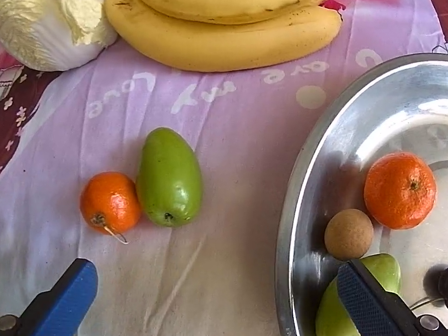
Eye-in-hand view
A box must be placed so both the tangerine at 399,190 and the green mango are to its left in the image. Which one should it sit just beside, the green mango or the tangerine at 399,190? Answer: the tangerine
Sweeping your eyes across from the left edge, would the orange at 111,204 be seen before or after the midpoint? Answer: before
Cutting the print down the middle and keeping only the right piece, would you still have most of the bowl at 309,174? Answer: yes
A sideways reach starts at the tangerine at 399,190 and ends at the orange at 111,204. Which image direction is that, left or right? Answer: left
If the small brown round fruit at 348,233 is dragged toward the green mango, which side of the small brown round fruit at 348,233 leads, left or right? Answer: left
